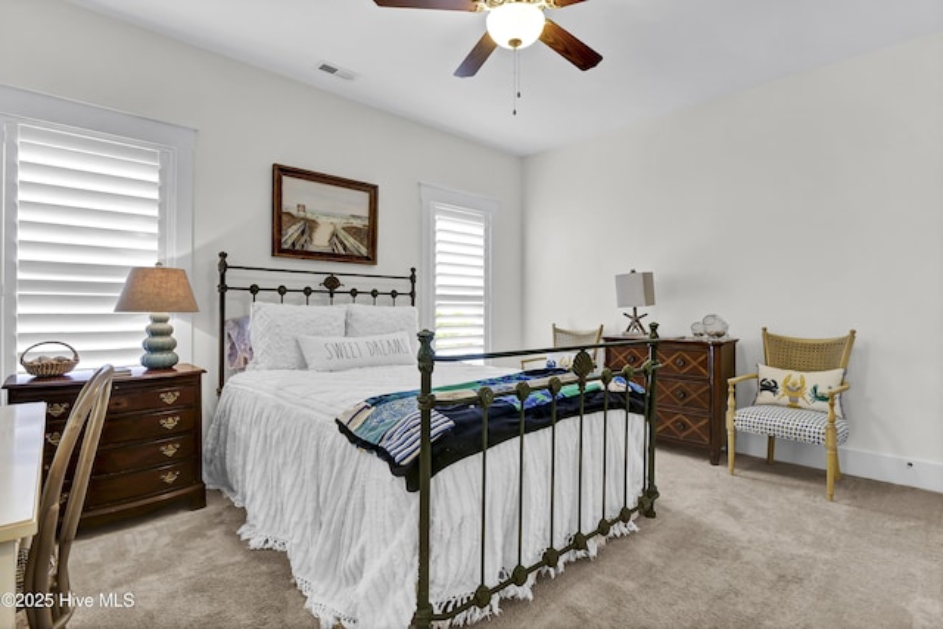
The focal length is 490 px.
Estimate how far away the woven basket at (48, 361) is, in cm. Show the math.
Endpoints: (19, 359), (79, 359)
Physical span ≈ 29.8 cm
Span in pixels = 79 - 19 = 60 px
Depth = focal length * physical span / span in pixels = 490 * 29.8 / 60 = 243.4 cm
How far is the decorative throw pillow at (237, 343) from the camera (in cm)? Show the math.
Endpoints: (236, 317), (241, 371)
Physical span ≈ 36.9 cm
Span in pixels = sqrt((241 - 236)^2 + (371 - 317)^2) = 54 px
Depth = focal length * physical span / span in pixels = 490 * 36.9 / 54 = 334.8 cm
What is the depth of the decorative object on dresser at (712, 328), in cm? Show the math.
Endpoints: (690, 325), (728, 327)
Physical span ≈ 29.1 cm
Span in pixels = sqrt((728 - 690)^2 + (327 - 325)^2) = 38 px
Depth = focal length * physical span / span in pixels = 490 * 29.1 / 38 = 375.2 cm
